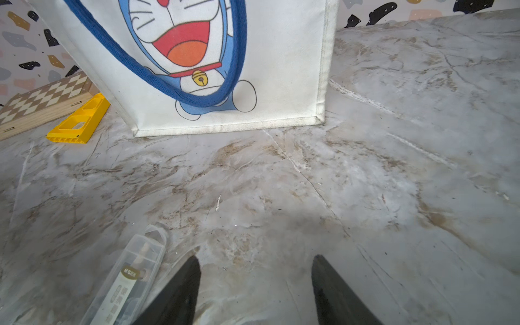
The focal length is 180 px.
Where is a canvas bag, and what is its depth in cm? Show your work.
Location: (194, 65)
Opposite edges: (81, 68), (329, 68)
Size in the image = 329 - 81 = 248 px
Physical size ≈ 31.0 cm
Depth = focal length * physical size / size in the image = 180 * 31.0 / 248 = 22.5 cm
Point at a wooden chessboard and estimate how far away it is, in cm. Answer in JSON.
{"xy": [51, 102], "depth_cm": 40.1}
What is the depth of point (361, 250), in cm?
16.3
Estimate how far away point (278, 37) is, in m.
0.185
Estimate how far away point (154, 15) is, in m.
0.184
